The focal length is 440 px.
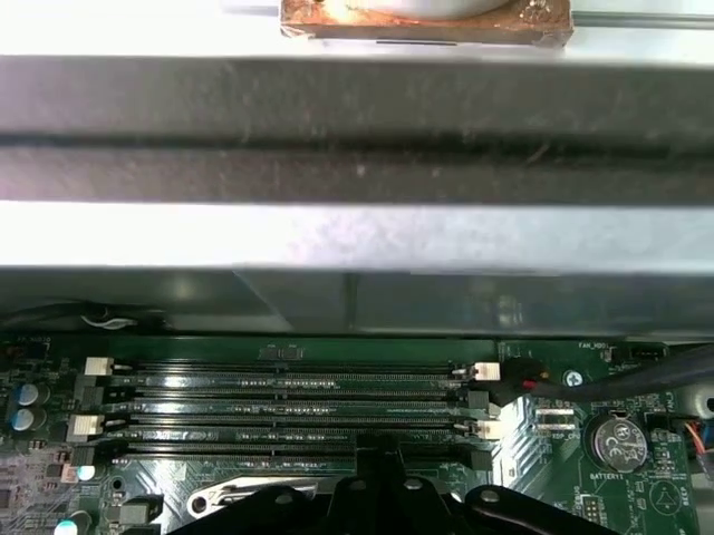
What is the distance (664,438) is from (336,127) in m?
0.20

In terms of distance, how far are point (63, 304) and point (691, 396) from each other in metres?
0.24

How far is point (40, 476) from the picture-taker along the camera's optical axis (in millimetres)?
165

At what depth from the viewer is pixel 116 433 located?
165mm

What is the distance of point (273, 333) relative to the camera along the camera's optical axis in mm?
180

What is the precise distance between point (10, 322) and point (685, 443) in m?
0.25

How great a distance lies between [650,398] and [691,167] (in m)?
0.18

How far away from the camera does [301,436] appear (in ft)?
0.56

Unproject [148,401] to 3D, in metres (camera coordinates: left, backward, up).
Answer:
(0.081, -0.170, -0.050)

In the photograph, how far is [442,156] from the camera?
3.7cm

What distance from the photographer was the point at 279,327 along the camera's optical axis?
175 millimetres

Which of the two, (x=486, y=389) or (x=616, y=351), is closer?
(x=486, y=389)

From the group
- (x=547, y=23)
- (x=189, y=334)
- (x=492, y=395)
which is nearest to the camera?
(x=492, y=395)

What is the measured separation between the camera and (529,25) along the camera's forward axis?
0.23 metres

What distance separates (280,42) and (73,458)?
215mm

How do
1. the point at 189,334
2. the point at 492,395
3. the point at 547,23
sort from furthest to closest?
the point at 547,23 > the point at 189,334 > the point at 492,395

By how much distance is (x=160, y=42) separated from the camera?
23.5 centimetres

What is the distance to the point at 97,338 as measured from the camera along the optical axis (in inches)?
7.02

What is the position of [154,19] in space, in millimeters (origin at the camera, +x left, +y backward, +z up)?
(111, -239, 139)

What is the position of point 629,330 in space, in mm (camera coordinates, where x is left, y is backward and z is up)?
(-106, -170, -22)

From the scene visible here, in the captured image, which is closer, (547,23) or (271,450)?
(271,450)

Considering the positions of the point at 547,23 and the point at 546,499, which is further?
the point at 547,23

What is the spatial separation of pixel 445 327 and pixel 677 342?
0.330 ft
